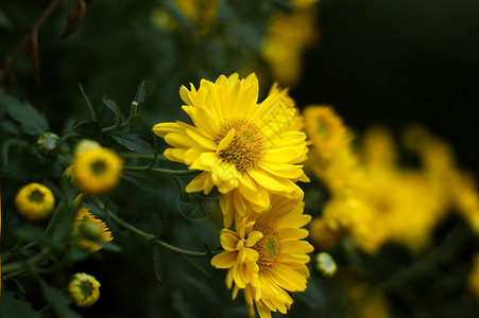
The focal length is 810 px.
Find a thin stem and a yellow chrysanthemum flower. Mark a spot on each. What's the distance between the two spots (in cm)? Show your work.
Thin stem: at (150, 235), depth ≈ 25.9 cm
Yellow chrysanthemum flower: at (237, 144), depth ≈ 26.4 cm
Gap in the image plane ≈ 4.1 cm
Depth gap = 26.4 - 25.9 = 0.5 cm
Distance = √(gap in the image plane² + depth gap²) = √(4.1² + 0.5²) = 4.1 cm
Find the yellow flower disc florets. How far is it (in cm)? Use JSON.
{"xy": [240, 143], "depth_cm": 26.4}
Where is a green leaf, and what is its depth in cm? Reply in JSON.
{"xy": [132, 142], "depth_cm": 25.2}
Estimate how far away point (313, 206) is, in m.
0.34
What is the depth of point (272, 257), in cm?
26.5
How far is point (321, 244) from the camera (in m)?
0.33
